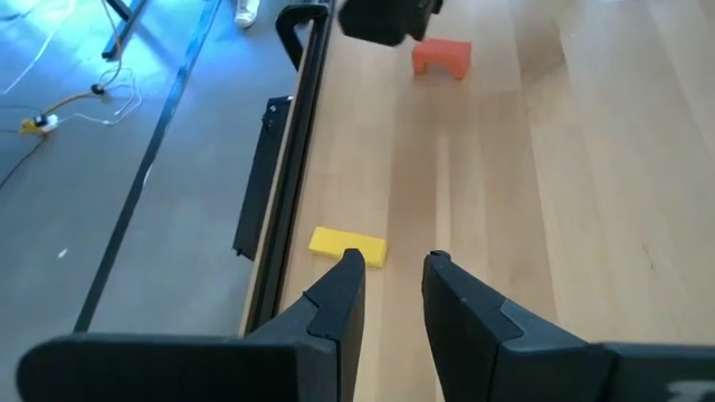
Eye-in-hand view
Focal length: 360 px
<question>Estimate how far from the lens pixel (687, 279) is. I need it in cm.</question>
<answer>27.3cm</answer>
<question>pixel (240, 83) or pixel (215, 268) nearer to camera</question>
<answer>pixel (215, 268)</answer>
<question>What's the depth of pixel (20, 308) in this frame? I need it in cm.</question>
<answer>148.1cm</answer>
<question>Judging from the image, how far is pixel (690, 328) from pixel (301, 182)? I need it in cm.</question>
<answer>35.8cm</answer>
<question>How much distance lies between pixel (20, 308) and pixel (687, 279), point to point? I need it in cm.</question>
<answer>208.2cm</answer>
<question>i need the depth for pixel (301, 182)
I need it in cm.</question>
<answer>40.8cm</answer>
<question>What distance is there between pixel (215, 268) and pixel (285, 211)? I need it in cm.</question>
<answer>109.5cm</answer>
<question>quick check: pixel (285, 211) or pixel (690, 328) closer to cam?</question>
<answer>pixel (690, 328)</answer>
